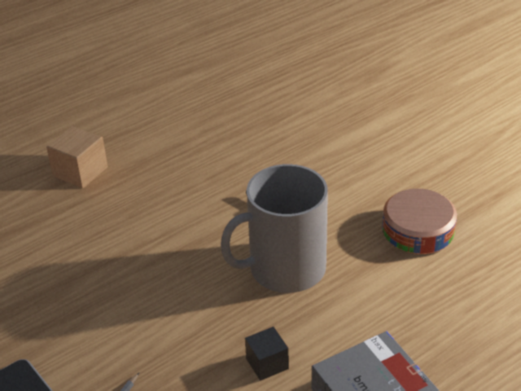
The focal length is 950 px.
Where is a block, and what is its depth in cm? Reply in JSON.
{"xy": [267, 353], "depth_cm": 95.3}
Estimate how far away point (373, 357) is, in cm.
93.9
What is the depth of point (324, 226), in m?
1.030
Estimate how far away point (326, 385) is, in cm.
91.7
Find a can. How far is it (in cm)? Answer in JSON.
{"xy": [419, 221], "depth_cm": 109.3}
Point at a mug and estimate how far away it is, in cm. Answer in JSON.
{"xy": [283, 238], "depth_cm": 100.8}
